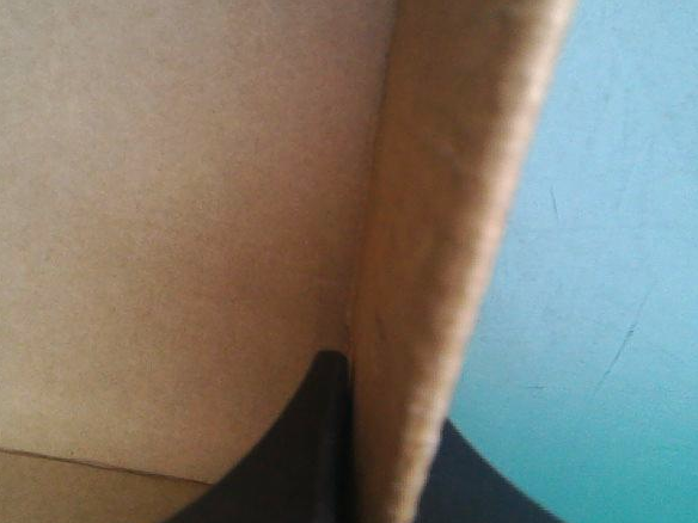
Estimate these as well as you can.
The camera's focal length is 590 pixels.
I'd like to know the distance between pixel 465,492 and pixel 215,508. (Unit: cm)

2.9 cm

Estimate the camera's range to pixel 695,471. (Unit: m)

0.213 m

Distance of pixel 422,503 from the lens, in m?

0.070 m

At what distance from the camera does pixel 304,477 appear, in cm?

7.6 cm

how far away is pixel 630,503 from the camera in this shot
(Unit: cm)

21.4 cm

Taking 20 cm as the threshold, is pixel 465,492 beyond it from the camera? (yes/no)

no

